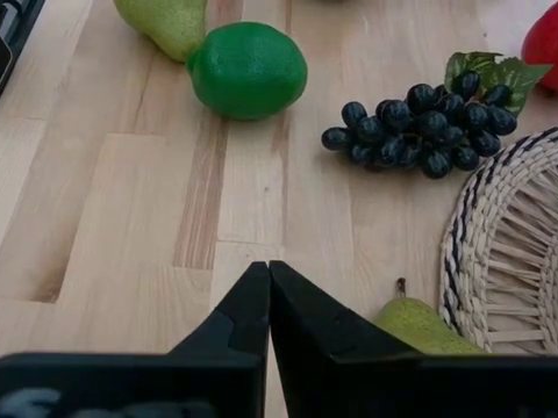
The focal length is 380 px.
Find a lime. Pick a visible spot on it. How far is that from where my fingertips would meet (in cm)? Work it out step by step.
Where the fingertips would meet: pixel (265, 275), depth ≈ 10.9 cm
Lime: pixel (247, 67), depth ≈ 24.9 cm
Forward = object depth - fingertip depth = 24.9 - 10.9 = 14.0 cm
Right of the fingertips ≈ 0.1 cm
Down from the fingertips ≈ -11.4 cm
Total distance = sqrt(forward^2 + right^2 + down^2) = sqrt(14.0^2 + 0.1^2 + (-11.4)^2) = 18.1 cm
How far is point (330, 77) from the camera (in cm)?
32.2
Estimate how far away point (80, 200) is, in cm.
26.0
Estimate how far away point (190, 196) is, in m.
0.266
